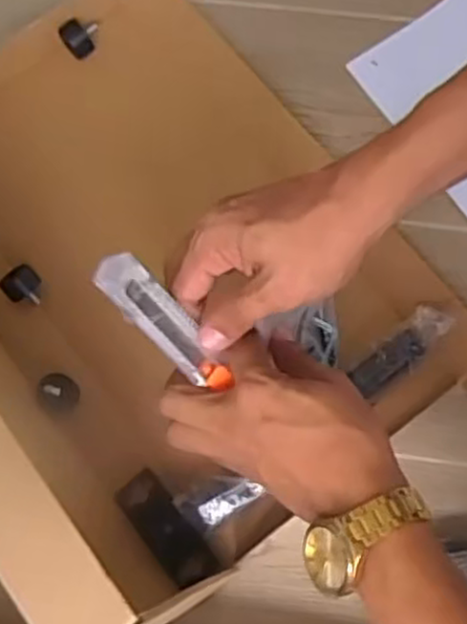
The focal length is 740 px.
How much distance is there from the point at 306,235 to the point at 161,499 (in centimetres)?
28.6

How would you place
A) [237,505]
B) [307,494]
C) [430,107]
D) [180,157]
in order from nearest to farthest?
[430,107]
[307,494]
[237,505]
[180,157]

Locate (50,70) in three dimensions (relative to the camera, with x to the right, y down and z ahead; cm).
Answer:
(-16.0, -21.2, 69.4)

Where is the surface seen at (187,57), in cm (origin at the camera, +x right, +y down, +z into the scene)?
(-3.9, -22.5, 69.1)

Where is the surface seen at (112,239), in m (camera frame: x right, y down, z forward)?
(-0.104, -0.062, 0.667)

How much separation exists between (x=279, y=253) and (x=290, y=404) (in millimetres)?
79

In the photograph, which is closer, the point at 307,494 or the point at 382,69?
the point at 307,494

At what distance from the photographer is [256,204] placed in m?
0.39

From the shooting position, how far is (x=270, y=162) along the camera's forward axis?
66.4cm

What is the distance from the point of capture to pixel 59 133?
679 mm

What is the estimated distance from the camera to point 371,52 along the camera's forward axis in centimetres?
68.1

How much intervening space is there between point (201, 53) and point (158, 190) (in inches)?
5.23

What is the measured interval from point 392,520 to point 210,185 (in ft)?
1.29

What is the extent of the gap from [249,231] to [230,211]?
22 millimetres

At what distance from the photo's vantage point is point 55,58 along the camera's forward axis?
2.286ft

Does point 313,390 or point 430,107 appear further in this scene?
point 313,390

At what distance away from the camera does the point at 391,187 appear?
36.1 cm

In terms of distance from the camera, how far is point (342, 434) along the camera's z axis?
0.38 metres

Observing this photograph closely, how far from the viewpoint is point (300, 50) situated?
2.282 feet

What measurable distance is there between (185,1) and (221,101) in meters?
0.11

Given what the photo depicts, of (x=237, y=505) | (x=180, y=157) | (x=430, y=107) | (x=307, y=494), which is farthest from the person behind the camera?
(x=180, y=157)

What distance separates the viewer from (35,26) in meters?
0.70
